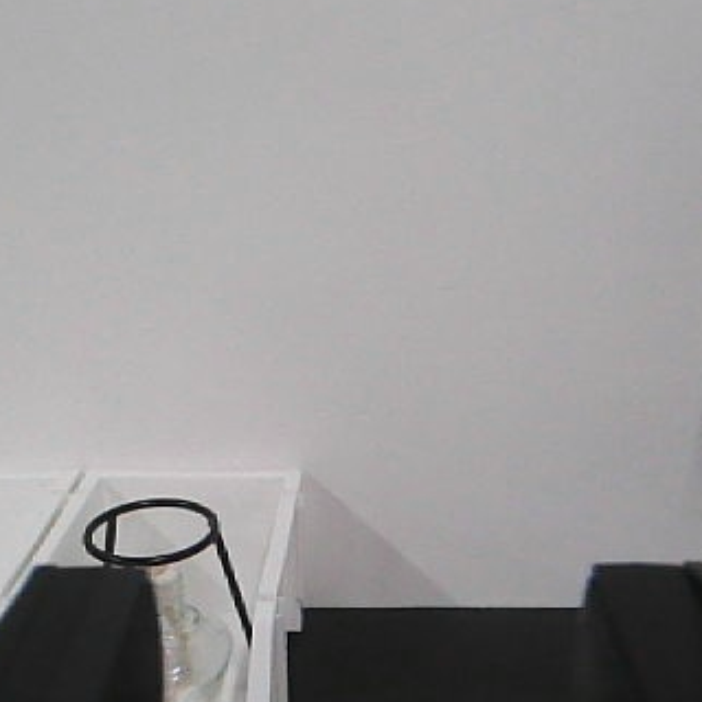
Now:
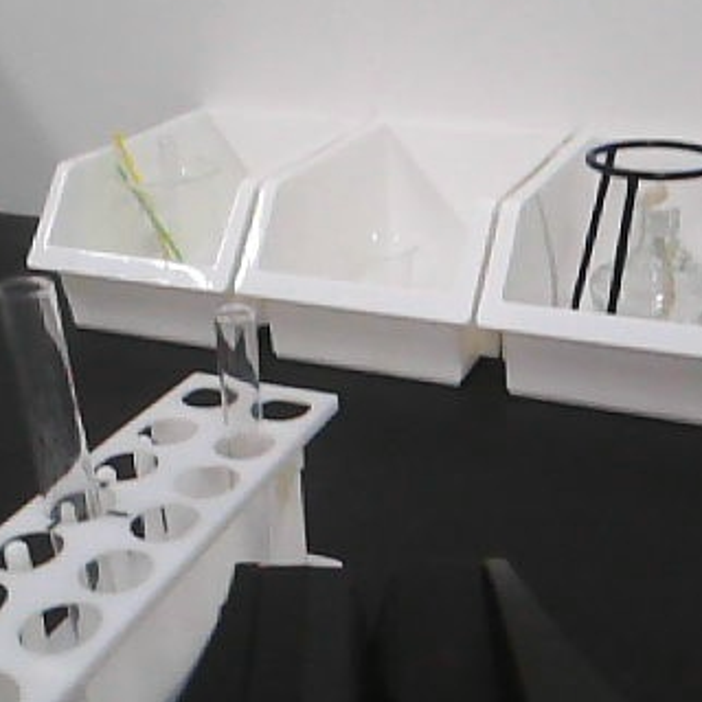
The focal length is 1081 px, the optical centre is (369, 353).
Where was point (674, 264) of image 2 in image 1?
[186, 629]
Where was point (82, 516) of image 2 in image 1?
out of view
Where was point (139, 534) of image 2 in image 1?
out of view
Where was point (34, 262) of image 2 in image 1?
out of view
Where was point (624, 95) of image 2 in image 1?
[122, 438]
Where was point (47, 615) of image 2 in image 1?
out of view
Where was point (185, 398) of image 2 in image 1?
out of view
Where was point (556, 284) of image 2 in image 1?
hidden
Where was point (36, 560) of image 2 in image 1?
out of view
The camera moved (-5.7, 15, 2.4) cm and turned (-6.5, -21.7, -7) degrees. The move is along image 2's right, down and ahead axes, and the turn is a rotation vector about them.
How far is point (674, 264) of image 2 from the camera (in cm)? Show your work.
Match in image 1: (186, 629)
Lens distortion: small
Without the rotation = (186, 629) rotated by (6.5, 21.7, 7) degrees = (575, 502)
Disparity in y = 502 - 264 = 238 px
Pixels from centre = 502 - 353 = 149 px
Depth = (focal length × move down - pixels from centre × move ahead) / disparity = (1081 × 15 - 149 × 2.4) / 238 = (16215 - 357.6) / 238 = 15857.4 / 238 = 66.6 cm
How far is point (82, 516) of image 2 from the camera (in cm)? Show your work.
Match in image 1: out of view, so can't triangulate
Estimated depth ≈ 36.8 cm
